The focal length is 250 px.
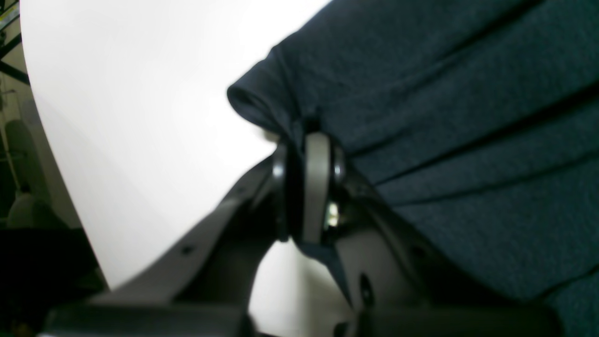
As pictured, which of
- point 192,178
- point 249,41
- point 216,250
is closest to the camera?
point 216,250

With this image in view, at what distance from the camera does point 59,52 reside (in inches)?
7.57

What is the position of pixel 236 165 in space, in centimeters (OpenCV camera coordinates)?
(-4.0, -0.3, 15.1)

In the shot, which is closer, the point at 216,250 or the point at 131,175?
the point at 216,250

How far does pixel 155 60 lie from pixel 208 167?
71 mm

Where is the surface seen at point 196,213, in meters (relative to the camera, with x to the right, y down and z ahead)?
(-0.077, 0.030, 0.180)

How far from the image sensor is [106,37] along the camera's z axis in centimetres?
16.4

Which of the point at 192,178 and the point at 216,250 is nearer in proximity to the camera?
the point at 216,250

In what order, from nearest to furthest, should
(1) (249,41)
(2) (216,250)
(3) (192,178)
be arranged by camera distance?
(2) (216,250), (1) (249,41), (3) (192,178)

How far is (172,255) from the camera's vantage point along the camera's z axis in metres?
0.06

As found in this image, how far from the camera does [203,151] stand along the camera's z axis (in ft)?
0.52

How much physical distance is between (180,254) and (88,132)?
0.22m

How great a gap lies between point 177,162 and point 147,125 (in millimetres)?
33

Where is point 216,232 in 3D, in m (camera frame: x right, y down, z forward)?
(-0.023, 0.016, 0.067)

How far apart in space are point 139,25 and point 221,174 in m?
0.10

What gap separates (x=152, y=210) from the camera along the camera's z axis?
20.2 centimetres

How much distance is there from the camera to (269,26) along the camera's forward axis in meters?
0.12

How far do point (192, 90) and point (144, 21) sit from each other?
0.05 meters

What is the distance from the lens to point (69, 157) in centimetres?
23.2

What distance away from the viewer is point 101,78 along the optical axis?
179 mm

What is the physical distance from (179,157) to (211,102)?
50 mm

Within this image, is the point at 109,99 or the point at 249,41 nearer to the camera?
the point at 249,41

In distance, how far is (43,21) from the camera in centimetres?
19.0
